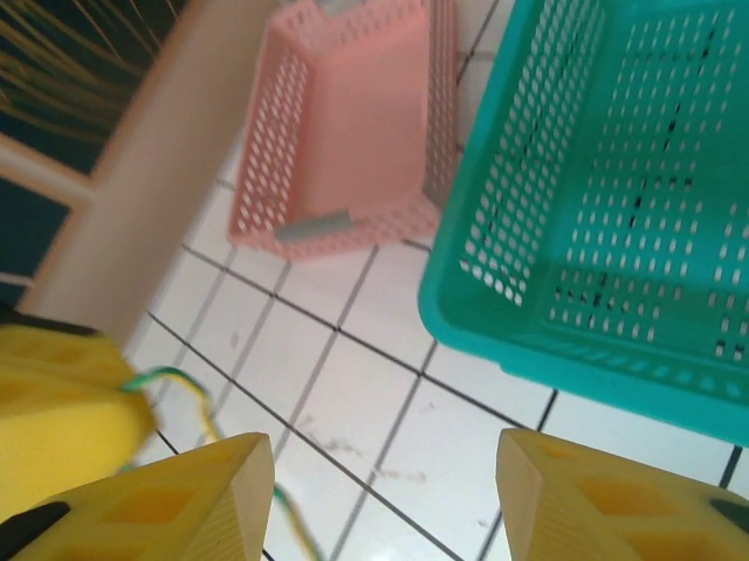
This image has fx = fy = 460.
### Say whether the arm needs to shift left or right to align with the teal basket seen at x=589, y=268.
right

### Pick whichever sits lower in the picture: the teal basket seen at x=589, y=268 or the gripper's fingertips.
the gripper's fingertips

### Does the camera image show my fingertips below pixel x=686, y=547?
no

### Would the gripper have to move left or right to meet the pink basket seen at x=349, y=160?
left

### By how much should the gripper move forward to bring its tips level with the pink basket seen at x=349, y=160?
0.435 m

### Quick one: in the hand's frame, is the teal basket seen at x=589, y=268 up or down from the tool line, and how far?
down by 0.063 m

